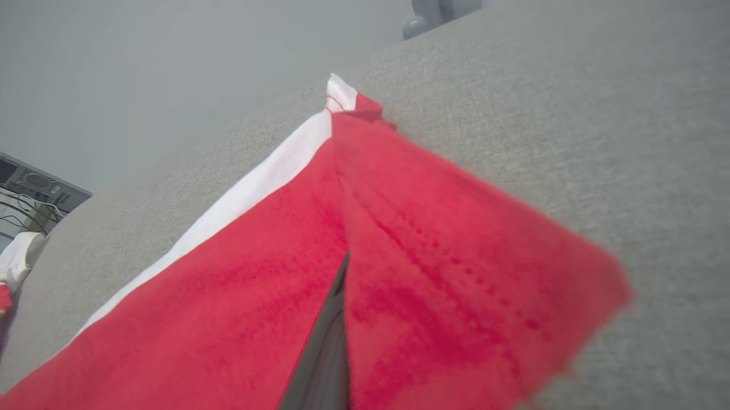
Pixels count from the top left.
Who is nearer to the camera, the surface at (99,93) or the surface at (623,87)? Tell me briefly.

The closer one is the surface at (623,87).

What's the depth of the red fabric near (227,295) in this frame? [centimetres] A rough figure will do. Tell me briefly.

I'd estimate 11 cm.

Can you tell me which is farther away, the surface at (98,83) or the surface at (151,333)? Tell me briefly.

The surface at (98,83) is further.

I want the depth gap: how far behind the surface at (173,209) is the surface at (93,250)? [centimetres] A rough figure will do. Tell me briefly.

Just about 5 cm.

